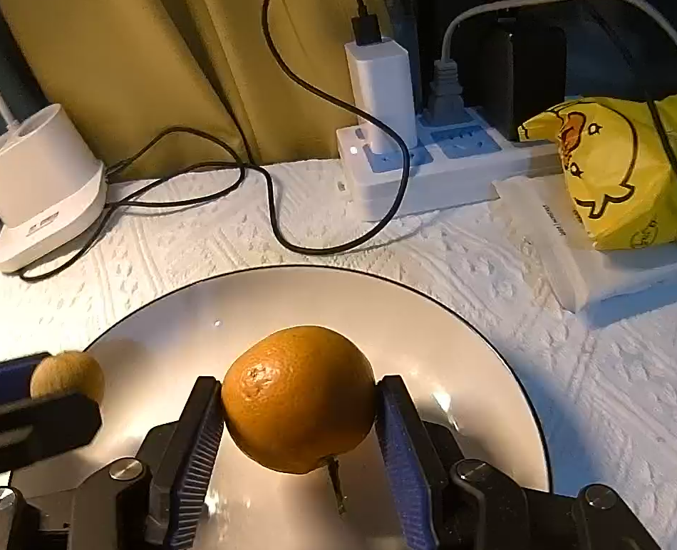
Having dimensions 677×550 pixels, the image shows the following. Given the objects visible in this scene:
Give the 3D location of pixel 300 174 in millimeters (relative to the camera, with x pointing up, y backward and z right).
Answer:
(65, -280, -24)

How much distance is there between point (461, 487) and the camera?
2.85 inches

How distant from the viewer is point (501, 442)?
0.118 m

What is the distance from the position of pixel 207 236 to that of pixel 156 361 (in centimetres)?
10.0

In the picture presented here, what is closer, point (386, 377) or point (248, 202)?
point (386, 377)

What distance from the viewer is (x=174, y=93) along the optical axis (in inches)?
10.37

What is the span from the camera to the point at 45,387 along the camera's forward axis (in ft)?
0.357

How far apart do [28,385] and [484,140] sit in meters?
0.246

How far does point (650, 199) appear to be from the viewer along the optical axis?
14.2cm

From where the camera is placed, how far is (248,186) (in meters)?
0.280

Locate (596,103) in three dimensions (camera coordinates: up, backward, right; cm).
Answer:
(7.8, -16.6, 12.1)

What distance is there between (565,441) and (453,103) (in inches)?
7.67

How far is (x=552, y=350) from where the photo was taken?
16.1 cm

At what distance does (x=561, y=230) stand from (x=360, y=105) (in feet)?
0.404

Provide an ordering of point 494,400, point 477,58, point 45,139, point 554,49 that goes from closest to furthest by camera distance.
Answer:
point 494,400
point 554,49
point 477,58
point 45,139

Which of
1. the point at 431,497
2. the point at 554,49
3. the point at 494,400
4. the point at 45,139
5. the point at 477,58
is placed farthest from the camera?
the point at 45,139

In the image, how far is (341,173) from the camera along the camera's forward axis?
0.274 m

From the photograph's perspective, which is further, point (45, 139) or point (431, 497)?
point (45, 139)

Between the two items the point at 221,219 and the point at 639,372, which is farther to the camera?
the point at 221,219

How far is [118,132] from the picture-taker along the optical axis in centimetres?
28.7

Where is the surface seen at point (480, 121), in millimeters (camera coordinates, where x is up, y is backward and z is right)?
(92, -245, 87)

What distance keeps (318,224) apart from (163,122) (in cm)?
14.7

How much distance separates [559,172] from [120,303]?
253mm
